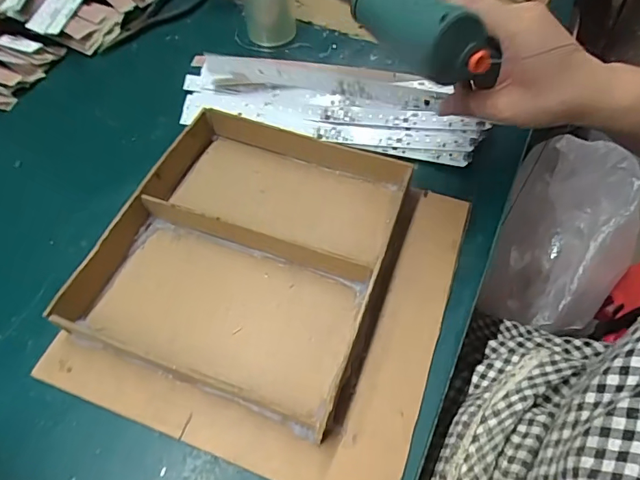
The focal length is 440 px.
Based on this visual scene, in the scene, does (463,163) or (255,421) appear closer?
(255,421)

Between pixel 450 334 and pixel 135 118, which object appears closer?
pixel 450 334

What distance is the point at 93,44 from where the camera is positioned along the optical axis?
1.658 ft

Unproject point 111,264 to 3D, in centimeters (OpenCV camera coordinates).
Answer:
(-16.2, 1.9, 33.9)

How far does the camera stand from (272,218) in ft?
1.247

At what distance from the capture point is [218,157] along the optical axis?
41.5 cm

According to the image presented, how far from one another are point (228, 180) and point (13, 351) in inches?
8.41

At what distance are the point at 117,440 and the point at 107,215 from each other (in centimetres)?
19.4

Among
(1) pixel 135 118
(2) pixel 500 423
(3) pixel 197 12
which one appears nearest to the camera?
(2) pixel 500 423

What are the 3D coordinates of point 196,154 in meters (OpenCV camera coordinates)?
(-0.115, -0.080, 0.408)

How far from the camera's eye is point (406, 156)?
0.413 meters

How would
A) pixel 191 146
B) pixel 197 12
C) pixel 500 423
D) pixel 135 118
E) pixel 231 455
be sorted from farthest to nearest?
pixel 197 12 > pixel 135 118 > pixel 191 146 > pixel 500 423 > pixel 231 455

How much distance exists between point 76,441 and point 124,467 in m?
0.038

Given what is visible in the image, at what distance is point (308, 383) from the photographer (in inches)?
11.84

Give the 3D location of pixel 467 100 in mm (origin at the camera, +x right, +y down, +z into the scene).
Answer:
(117, -110, 346)

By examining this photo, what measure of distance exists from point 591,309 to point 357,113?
0.625m

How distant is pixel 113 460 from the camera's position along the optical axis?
0.278m

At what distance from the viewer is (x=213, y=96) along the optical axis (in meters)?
0.454

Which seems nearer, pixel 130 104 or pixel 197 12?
pixel 130 104

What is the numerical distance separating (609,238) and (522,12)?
527 millimetres

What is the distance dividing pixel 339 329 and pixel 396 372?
0.166ft

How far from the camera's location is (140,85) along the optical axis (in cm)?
47.7

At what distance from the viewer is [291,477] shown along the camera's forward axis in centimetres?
26.9
